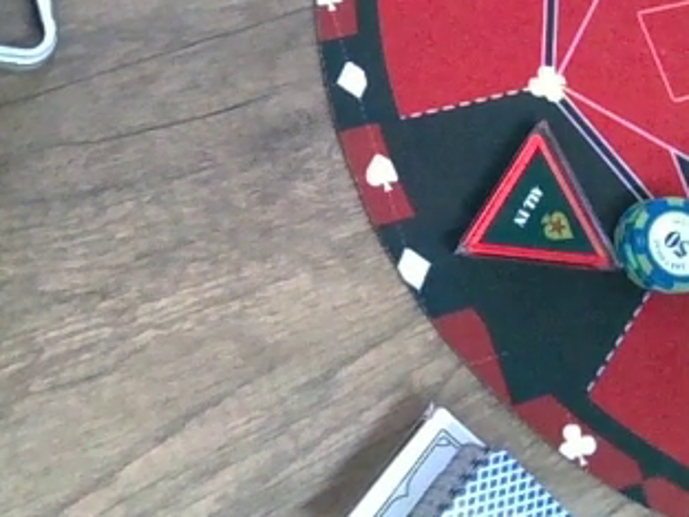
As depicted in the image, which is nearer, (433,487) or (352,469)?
(433,487)

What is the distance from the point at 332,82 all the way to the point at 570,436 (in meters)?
0.173

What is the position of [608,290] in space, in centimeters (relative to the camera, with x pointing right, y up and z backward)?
(11.0, -1.3, -36.7)

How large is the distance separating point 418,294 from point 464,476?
78mm

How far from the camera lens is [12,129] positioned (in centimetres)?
34.1

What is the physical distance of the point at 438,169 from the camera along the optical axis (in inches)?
14.35

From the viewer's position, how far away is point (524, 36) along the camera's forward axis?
1.256 ft

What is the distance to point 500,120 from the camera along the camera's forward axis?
1.225 ft

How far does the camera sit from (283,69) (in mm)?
364

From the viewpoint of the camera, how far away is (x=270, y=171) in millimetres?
355

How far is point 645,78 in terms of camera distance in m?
0.389

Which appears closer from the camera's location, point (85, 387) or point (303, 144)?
point (85, 387)

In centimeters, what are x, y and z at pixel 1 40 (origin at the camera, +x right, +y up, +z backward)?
(-14.2, 9.0, -34.7)

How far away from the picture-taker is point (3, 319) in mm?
328

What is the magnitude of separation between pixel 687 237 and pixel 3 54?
0.286 m

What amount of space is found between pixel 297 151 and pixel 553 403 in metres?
0.145

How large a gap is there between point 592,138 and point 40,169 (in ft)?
0.768

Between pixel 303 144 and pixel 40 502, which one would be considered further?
pixel 303 144

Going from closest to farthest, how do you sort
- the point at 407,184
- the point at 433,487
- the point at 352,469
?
the point at 433,487 < the point at 352,469 < the point at 407,184

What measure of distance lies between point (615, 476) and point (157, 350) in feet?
0.610

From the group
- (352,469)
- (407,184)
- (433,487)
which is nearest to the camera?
(433,487)

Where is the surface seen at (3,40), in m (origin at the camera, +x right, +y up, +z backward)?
(-0.141, 0.090, -0.347)

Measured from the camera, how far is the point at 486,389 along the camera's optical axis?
35.3cm
